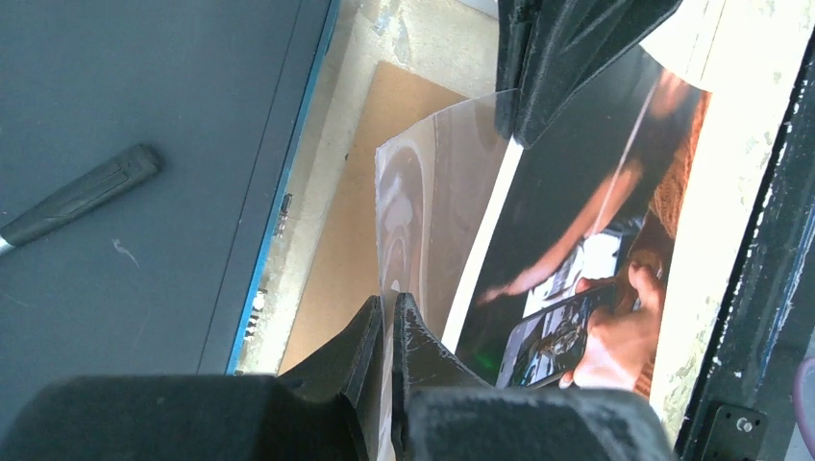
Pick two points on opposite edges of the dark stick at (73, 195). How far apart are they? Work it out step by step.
Actual span ≈ 1.7 cm
Opposite edges: (67, 184), (84, 213)
Apparent span = √((84 − 67)² + (213 − 184)²) = 34 px
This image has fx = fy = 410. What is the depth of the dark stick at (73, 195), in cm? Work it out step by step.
Depth = focal length × actual span / apparent span = 410 × 1.7 / 34 = 20.5 cm
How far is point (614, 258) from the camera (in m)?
0.350
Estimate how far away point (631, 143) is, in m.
0.342
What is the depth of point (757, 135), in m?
0.392
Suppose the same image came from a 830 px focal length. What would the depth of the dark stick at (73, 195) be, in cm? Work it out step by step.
Depth = focal length × actual span / apparent span = 830 × 1.7 / 34 = 41.5 cm
